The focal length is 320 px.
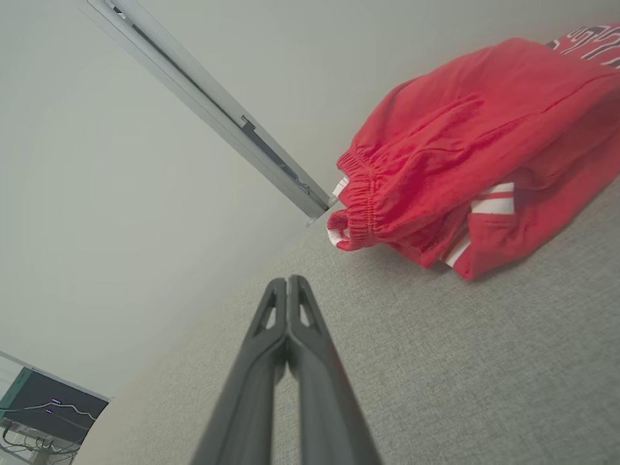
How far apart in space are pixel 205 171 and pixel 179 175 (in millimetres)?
58

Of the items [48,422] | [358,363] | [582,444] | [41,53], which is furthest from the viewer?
[48,422]

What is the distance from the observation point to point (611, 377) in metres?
0.13

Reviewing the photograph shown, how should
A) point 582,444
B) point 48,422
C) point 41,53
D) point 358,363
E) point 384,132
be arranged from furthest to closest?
point 48,422
point 41,53
point 384,132
point 358,363
point 582,444

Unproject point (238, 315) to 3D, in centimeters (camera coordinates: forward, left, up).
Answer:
(39.4, 9.2, -10.7)

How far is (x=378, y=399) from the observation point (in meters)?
0.18

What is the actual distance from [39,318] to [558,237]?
1.13m

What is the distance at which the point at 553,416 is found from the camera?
13.1 centimetres

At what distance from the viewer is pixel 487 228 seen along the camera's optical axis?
0.587 ft

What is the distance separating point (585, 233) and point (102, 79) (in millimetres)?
727

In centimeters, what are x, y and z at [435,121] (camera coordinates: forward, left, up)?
(21.7, -8.1, 7.1)

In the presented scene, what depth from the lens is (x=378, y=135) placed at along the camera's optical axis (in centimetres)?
27.0

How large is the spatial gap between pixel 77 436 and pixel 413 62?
1.97m

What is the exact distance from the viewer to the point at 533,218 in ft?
0.60

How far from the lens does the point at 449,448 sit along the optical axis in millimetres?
147

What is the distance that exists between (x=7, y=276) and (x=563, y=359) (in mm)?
1087

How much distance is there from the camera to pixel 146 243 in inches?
29.12

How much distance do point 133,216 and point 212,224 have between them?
182 millimetres

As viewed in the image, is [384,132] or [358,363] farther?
[384,132]

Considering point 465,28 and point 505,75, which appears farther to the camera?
point 465,28

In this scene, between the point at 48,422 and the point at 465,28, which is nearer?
the point at 465,28

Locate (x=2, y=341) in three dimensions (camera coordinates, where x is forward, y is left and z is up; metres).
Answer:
(0.842, 0.935, -0.327)

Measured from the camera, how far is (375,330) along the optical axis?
22.1 cm
